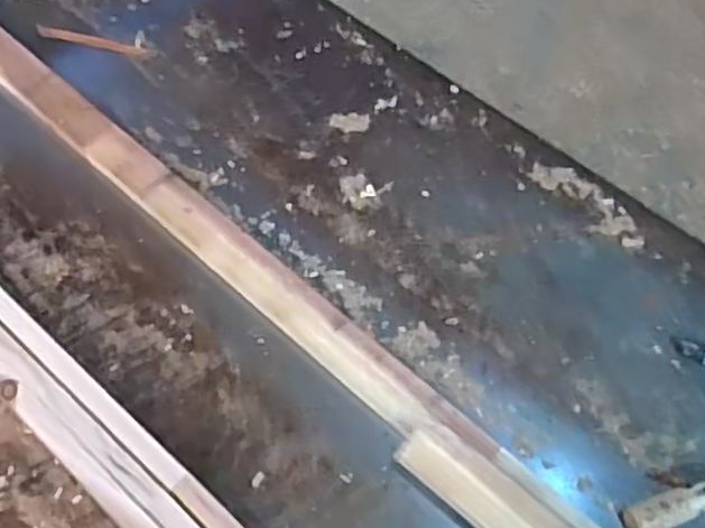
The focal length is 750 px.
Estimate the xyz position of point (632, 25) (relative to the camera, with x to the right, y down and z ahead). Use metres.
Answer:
(0.807, -0.689, 2.177)

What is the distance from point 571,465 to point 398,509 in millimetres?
151

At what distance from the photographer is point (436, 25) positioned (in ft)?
6.548

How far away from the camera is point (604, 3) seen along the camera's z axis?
2224 mm

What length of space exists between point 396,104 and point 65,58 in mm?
372

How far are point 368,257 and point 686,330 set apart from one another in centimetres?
30.0

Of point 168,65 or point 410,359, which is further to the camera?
point 168,65

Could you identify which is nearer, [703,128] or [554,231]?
[554,231]

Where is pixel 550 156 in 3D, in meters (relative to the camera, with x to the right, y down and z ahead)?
(0.211, -0.115, 0.807)

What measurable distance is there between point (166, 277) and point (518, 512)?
14.39 inches

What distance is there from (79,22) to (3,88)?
0.131 metres

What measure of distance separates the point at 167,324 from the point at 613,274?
1.392ft

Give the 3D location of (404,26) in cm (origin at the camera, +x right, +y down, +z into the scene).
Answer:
(13.7, -63.3, 199.3)

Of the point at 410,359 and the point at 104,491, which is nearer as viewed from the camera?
the point at 104,491

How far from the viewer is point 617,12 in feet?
7.246

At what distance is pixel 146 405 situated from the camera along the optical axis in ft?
2.079

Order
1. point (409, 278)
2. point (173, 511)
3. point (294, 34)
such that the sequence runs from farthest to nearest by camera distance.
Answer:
1. point (294, 34)
2. point (409, 278)
3. point (173, 511)

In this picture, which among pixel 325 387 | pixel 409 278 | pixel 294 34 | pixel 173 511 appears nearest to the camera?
pixel 173 511

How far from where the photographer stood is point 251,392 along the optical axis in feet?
2.112

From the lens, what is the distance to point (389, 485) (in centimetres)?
60.7

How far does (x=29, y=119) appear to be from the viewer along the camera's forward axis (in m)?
0.763

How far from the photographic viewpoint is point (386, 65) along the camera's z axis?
33.77 inches

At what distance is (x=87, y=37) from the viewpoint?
0.847 meters
